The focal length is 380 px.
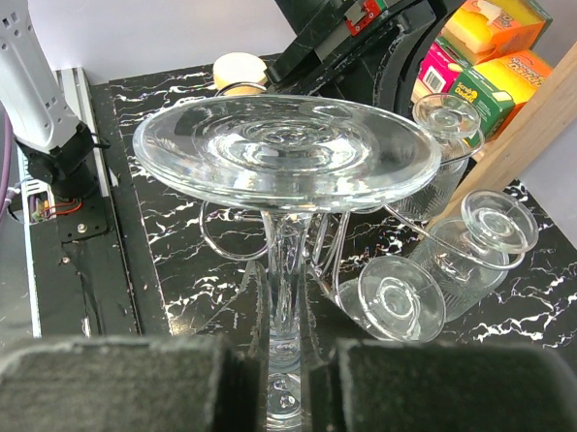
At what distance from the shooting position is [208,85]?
0.80m

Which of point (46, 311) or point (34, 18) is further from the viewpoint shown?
point (34, 18)

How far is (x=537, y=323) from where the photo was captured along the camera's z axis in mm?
592

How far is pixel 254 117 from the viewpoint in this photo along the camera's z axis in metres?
0.14

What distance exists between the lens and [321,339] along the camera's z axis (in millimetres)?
76

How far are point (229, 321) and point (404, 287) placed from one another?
166 millimetres

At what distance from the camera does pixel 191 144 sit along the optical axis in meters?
0.11

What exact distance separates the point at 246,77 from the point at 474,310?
23.62 inches

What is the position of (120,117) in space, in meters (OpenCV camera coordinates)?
(-0.321, -0.188, 0.731)

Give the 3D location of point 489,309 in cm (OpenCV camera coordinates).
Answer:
(32.1, 15.0, 59.6)

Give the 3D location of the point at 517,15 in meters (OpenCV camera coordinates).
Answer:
(0.294, -0.259, 0.486)

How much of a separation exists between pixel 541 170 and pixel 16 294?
89.6 centimetres

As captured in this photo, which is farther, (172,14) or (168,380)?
(172,14)

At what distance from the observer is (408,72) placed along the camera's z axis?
0.692ft

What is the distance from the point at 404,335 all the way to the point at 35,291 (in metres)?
0.54

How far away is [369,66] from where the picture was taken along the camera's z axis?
198 millimetres

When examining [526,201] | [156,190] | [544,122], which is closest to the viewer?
[544,122]

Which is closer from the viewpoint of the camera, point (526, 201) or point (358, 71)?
point (358, 71)

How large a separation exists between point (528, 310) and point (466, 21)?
17.65 inches

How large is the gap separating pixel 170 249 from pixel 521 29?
0.57m

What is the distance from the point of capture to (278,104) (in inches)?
5.71

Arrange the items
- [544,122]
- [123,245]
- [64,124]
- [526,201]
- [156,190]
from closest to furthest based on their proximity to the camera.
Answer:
[544,122], [64,124], [123,245], [156,190], [526,201]

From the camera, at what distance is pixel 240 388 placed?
0.171 ft
